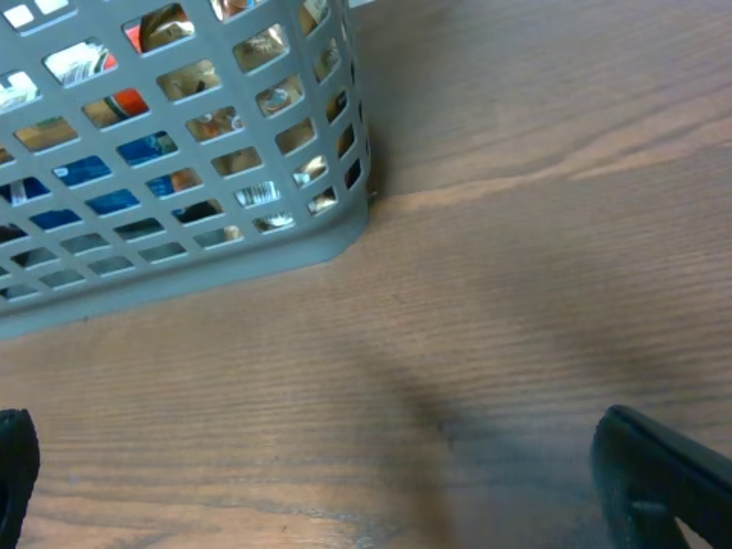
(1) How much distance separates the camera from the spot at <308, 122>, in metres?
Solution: about 0.232 metres
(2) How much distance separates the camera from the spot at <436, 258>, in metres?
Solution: about 0.287 metres
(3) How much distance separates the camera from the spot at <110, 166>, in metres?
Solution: about 0.222 metres
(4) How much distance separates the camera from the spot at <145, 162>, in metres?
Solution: about 0.224 metres
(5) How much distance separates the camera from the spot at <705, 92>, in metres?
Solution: about 0.315 metres
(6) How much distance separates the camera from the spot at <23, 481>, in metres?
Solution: about 0.082 metres
